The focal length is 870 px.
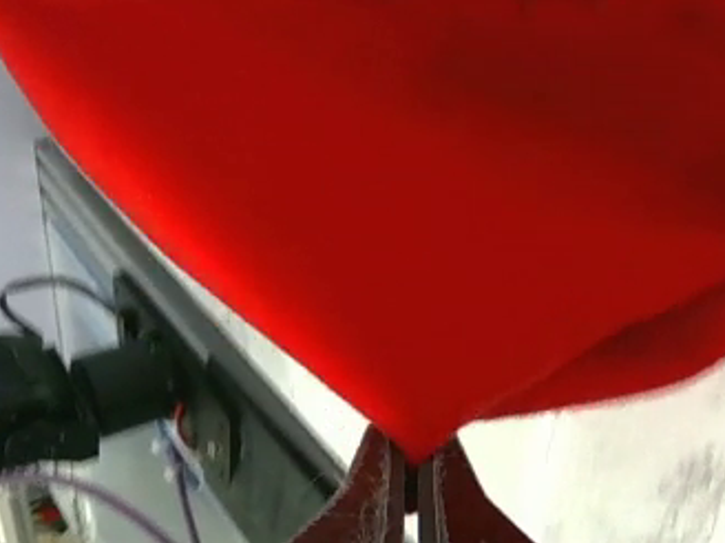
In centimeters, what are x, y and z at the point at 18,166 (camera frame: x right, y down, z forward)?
(-31.9, -9.6, 83.4)

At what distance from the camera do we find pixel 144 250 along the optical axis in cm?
63.7

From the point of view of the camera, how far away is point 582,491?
11.69 inches

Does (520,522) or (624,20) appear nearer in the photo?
(624,20)

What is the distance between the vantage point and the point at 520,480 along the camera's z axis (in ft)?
1.07

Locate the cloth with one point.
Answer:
(540, 124)

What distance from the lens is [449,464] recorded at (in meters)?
0.12

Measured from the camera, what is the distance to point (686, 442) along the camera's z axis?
252 millimetres

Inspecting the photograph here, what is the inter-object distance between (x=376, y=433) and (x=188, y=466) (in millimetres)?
551

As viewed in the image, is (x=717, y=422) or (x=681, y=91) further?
(x=717, y=422)

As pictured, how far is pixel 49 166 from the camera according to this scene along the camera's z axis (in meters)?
0.80

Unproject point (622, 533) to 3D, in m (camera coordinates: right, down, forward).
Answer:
(0.088, 0.089, 0.284)

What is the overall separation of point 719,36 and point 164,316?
47.3 centimetres

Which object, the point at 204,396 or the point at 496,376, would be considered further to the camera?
the point at 204,396

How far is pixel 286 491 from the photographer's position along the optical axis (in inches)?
20.21

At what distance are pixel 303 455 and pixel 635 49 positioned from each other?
326 mm

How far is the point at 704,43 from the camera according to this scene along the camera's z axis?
0.21 m

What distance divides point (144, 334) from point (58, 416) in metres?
0.11
